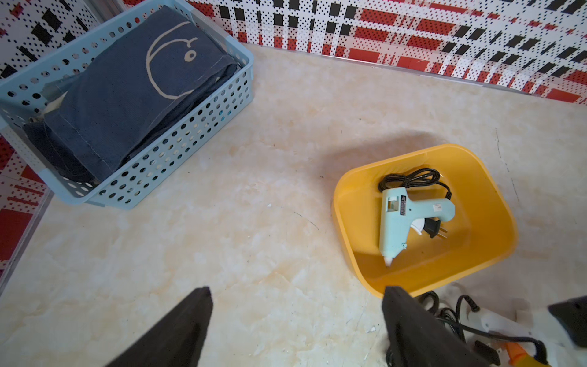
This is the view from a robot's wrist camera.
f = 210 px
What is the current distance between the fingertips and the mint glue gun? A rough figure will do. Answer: About 27 cm straight-line.
